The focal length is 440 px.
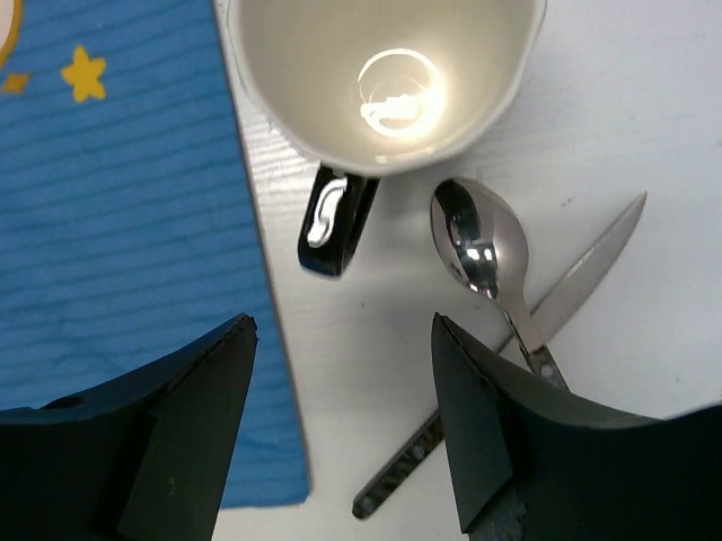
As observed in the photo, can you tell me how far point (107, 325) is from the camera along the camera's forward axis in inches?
10.13

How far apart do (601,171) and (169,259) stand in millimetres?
233

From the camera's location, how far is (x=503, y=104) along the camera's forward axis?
0.117 m

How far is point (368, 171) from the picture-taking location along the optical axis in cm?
12.2

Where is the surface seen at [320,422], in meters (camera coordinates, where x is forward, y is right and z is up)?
(0.259, -0.024, -0.085)

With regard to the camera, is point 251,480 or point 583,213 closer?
point 583,213

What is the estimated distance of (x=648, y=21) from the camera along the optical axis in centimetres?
20.4

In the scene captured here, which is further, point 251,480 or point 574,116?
point 251,480

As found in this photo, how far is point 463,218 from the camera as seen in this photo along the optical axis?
226 mm

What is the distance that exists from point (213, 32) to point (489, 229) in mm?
173

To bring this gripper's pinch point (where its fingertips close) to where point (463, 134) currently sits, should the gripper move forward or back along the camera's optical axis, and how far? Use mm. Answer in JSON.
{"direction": "back", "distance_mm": 28}

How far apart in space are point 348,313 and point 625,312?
14.6 centimetres

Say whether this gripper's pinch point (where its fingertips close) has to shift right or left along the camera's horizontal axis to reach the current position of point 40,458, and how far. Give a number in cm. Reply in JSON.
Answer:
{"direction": "left", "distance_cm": 3.1}

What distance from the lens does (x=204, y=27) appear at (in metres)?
0.224

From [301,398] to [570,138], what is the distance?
20.1 cm

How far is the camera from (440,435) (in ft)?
0.811

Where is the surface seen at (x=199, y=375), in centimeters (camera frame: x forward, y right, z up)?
(9.9, -3.7, -2.2)

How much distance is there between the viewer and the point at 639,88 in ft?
0.688

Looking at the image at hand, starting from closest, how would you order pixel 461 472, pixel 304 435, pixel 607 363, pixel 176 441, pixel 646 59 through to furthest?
pixel 176 441, pixel 461 472, pixel 646 59, pixel 607 363, pixel 304 435

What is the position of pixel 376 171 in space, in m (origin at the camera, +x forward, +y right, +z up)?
(0.122, 0.004, 0.029)

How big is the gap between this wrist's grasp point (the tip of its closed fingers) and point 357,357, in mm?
104

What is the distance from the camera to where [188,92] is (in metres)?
0.230

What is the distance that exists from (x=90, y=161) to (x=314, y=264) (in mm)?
176

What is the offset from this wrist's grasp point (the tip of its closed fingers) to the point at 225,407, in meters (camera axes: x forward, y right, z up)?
(-0.031, -0.030, -0.019)

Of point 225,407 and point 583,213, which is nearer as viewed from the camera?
point 225,407

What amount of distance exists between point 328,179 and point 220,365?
6.3cm

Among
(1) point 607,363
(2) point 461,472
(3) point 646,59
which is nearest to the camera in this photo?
(2) point 461,472
